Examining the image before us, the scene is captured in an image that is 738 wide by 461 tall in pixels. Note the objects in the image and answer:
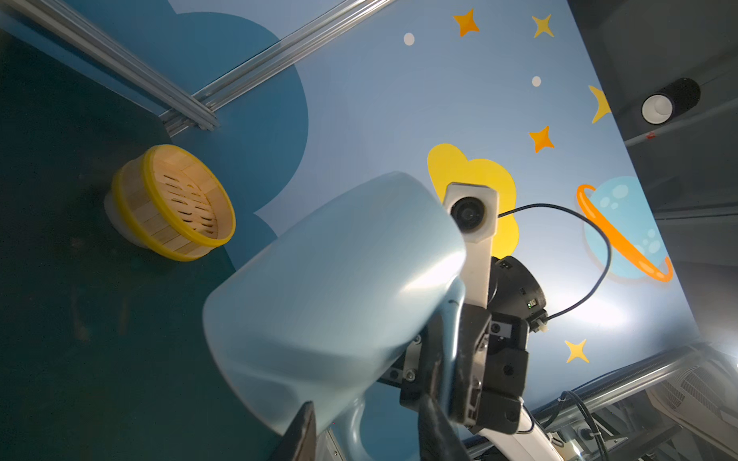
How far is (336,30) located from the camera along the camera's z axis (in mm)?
613

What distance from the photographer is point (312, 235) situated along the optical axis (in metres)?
0.11

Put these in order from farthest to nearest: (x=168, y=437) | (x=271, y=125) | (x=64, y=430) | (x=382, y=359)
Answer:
(x=271, y=125) → (x=168, y=437) → (x=64, y=430) → (x=382, y=359)

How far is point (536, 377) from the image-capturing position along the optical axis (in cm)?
65.9

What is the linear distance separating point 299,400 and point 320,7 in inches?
27.37

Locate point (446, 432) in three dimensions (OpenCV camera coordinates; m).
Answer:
(0.023, 0.056, 0.076)

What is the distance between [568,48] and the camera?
0.65 metres

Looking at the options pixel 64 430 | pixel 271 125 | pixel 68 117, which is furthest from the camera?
pixel 271 125

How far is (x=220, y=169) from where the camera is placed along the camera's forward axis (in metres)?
0.62

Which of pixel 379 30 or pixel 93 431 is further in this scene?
pixel 379 30

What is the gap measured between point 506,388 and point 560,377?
0.69 metres

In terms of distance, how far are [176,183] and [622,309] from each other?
3.269 feet

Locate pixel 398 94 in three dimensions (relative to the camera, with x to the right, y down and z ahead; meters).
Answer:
(0.067, -0.287, 0.635)

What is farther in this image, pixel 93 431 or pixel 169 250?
pixel 169 250

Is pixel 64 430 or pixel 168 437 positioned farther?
pixel 168 437

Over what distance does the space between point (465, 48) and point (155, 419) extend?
827mm

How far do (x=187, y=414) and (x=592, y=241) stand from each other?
87.4cm

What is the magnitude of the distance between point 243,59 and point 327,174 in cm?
28.4

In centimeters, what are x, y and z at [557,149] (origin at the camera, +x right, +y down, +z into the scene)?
(44.8, -17.7, 65.2)

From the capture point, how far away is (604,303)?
66.3 cm

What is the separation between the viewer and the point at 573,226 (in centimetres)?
65.8

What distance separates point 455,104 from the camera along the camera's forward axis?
2.104 ft

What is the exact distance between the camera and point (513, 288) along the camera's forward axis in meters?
0.25
